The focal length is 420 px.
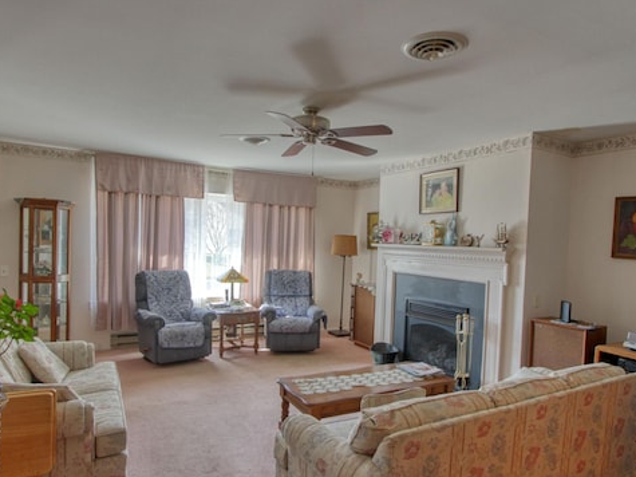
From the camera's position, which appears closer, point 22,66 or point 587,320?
point 22,66

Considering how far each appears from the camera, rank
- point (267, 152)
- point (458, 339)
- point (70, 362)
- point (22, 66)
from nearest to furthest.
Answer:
point (22, 66) → point (70, 362) → point (458, 339) → point (267, 152)

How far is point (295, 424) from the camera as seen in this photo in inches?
80.2

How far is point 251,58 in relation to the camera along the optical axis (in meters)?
2.27

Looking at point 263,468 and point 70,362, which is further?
point 70,362

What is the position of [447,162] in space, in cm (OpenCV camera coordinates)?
(137, -80, 450)

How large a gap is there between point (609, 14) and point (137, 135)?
3.80 metres

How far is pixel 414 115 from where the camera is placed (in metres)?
3.25

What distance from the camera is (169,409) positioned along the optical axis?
3468 millimetres

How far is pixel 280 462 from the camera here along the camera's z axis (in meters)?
2.14

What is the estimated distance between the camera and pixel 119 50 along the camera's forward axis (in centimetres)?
221

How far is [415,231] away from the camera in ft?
16.0

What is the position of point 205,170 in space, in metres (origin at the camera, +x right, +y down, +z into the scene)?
(-1.54, -0.92, 5.78)

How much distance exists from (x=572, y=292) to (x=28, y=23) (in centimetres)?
442

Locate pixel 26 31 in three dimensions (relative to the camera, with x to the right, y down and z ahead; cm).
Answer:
(-140, -99, 204)

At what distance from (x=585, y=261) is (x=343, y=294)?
11.5 feet

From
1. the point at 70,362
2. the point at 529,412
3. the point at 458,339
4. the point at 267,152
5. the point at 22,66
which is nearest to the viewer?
the point at 529,412

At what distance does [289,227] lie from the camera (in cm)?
632

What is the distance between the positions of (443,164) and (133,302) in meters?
4.06

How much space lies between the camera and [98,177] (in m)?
5.01

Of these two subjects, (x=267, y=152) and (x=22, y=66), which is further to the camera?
(x=267, y=152)

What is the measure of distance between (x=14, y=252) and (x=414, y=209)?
450 centimetres

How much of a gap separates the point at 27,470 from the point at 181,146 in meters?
3.42
